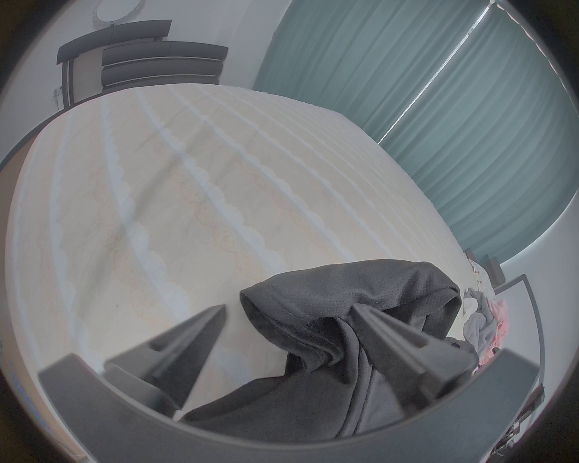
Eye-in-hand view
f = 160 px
Question: Depth check: is the surface at <409, 225> in front of the surface at <233, 111> from the camera's point of view? Return JSON.
Answer: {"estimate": false}

Question: Report the depth value at the surface at <234, 299>. (in centimeters) Return JSON.
Answer: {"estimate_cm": 10.3}

Question: Can you tell how far the surface at <412, 174> is from the camera? (in centimeters) Return JSON.
Answer: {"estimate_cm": 104.6}

